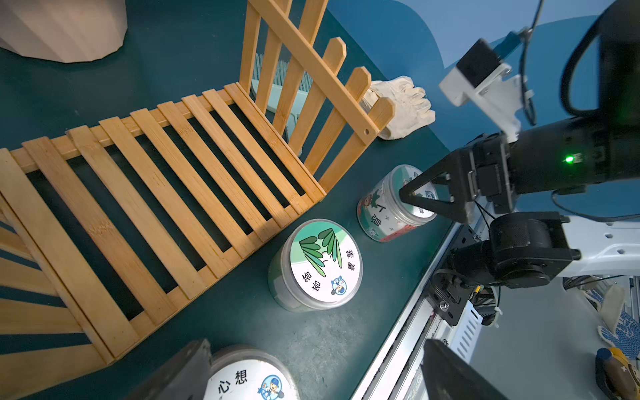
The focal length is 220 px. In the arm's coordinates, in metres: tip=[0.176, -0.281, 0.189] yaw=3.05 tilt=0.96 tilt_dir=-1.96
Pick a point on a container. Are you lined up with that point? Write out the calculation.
Container: pixel (316, 263)
Spot straight below the gripper: (252, 335)
Error right in the picture ~ 0.040 m
Error up in the picture ~ 0.058 m
Picture right, in the arm's axes = (cos(yaw), sin(yaw)) = (cos(3.05), sin(3.05)) = (-0.996, 0.091)
Picture up, in the arm's axes = (-sin(yaw), cos(yaw)) = (-0.091, -0.996)
Move = error right * picture right + error up * picture up = 0.040 * (-0.996, 0.091) + 0.058 * (-0.091, -0.996) = (-0.045, -0.054) m
Goal = tip + move = (0.176, -0.281) + (-0.045, -0.054) = (0.131, -0.335) m
Length of the move = sqrt((-0.045)**2 + (-0.054)**2) = 0.070 m
Lined up (within 0.02 m)? 0.070 >= 0.02, so no
